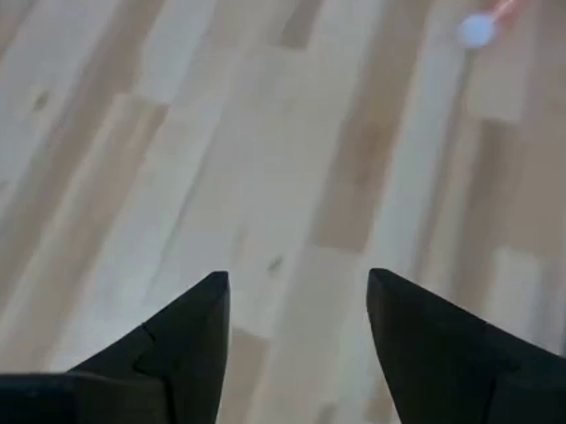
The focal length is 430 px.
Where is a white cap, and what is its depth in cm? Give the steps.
Pixel: (477, 30)
Edges: (459, 31), (495, 31)
Span in pixels = 495 - 459 = 36 px
True span ≈ 3.0 cm
Depth = focal length × true span / span in pixels = 430 × 3.0 / 36 = 35.8 cm
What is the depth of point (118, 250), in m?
0.310
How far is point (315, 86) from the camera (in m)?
0.349
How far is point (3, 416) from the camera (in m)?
0.036
